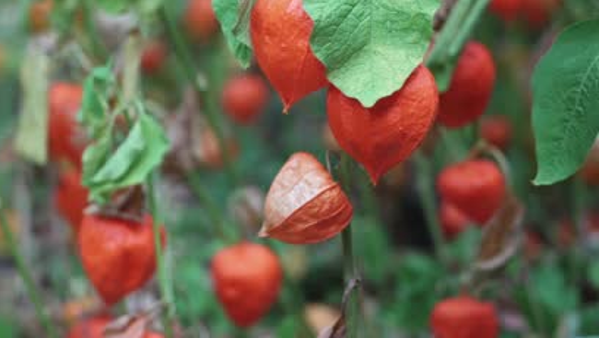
distance camera to the thin stem seen at (195, 78) (cm)	88.0
